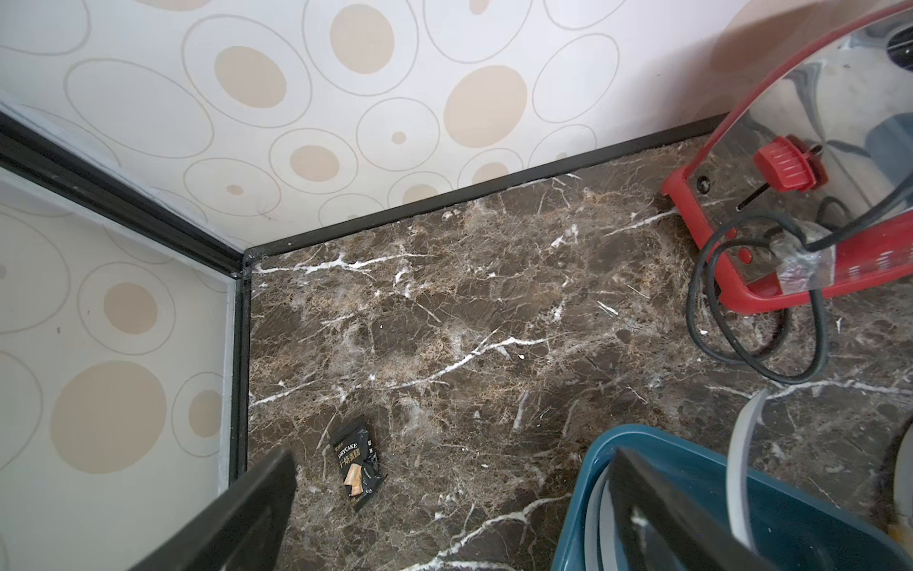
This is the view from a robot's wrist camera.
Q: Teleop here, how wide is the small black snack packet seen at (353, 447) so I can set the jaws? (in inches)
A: 1.6 inches
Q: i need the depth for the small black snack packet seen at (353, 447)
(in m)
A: 0.360 meters
